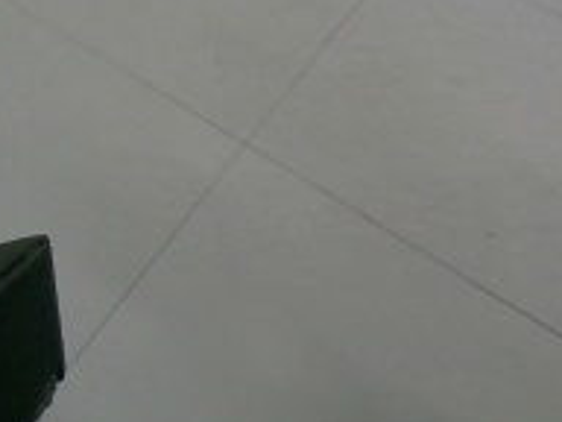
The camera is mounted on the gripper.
**i need the depth for the spot at pixel 384,197
Report lengths in centimetres.**
18.1 centimeters

**Answer this for the image: the spot at pixel 106,180 closer to the camera than the spot at pixel 455,388?**
nope

**Give the depth of the spot at pixel 218,203 relative to the camera. Report lengths in centimetres.**
18.4 centimeters

**Please tell me the depth of the spot at pixel 103,259 as seen from the camera. Report lengths in centimetres.**
17.9 centimeters

**How far do you reckon the spot at pixel 103,259 is from the spot at pixel 92,177 in centimetres?**
2.6 centimeters

